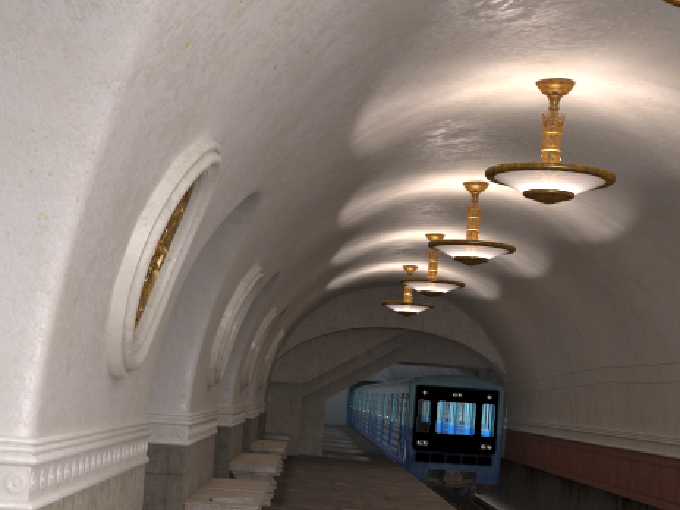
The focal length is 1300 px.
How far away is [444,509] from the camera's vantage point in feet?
58.3

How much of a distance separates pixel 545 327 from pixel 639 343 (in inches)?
214

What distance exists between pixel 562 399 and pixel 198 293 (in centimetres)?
1403

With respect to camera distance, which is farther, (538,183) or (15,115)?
(538,183)

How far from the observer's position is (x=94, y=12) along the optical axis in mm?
4131

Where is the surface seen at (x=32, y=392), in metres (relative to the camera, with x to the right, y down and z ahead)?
(-1.09, 0.49, 4.59)

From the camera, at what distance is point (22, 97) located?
4361mm

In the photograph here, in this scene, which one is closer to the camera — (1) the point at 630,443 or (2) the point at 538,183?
(2) the point at 538,183

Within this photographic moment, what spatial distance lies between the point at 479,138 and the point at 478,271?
10694mm

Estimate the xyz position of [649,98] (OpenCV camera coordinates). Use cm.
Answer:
(242, -121, 1021)

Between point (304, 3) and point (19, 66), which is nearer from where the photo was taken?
point (19, 66)

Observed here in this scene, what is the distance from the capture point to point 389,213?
16.8 meters

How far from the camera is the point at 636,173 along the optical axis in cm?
1244

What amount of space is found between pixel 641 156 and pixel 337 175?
2.76 meters

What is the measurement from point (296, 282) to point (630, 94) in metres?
9.03

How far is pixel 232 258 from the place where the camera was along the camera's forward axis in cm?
1025

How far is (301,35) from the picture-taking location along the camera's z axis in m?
6.38

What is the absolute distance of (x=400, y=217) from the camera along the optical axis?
57.5ft

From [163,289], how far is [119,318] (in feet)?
3.19

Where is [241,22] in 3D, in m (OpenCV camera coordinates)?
(-0.40, -0.94, 5.32)

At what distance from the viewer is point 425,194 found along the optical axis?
51.5 ft

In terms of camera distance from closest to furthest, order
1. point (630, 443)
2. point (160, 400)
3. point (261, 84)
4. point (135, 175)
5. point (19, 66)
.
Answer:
point (19, 66) → point (135, 175) → point (261, 84) → point (160, 400) → point (630, 443)

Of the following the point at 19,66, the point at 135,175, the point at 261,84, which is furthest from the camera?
the point at 261,84
